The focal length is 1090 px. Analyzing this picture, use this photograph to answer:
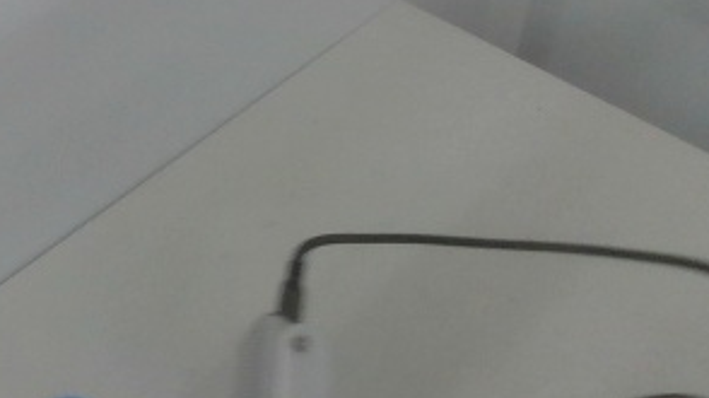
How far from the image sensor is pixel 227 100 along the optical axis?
78.9 cm

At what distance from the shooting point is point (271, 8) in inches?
30.33

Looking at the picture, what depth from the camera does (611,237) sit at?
2.411 ft

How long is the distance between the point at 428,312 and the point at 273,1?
0.248 metres

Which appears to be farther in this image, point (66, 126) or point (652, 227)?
point (652, 227)

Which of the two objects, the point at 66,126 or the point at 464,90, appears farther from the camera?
the point at 464,90

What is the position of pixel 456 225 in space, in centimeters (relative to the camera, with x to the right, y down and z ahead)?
(6.8, 1.8, 73.8)

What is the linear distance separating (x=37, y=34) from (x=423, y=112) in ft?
1.039

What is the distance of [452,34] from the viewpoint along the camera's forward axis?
2.893ft

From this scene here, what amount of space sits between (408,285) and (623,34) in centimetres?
39.2

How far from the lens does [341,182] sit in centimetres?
76.5

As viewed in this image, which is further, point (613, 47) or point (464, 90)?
point (613, 47)

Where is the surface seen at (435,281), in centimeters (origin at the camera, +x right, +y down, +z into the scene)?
(5.1, 5.2, 70.4)

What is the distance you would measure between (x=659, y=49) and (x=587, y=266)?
31.6 cm

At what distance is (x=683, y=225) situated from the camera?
744 millimetres

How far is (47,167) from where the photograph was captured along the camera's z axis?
2.182 feet

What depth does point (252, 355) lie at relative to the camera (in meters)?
0.439

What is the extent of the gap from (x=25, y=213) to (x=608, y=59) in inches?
22.03

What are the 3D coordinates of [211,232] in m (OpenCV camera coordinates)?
(-0.096, 0.023, 0.728)

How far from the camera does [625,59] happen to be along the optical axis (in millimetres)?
991

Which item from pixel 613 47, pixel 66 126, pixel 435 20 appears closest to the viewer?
pixel 66 126

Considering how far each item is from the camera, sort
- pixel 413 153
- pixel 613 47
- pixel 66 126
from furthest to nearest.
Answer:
pixel 613 47 → pixel 413 153 → pixel 66 126

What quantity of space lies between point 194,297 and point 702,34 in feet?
1.605
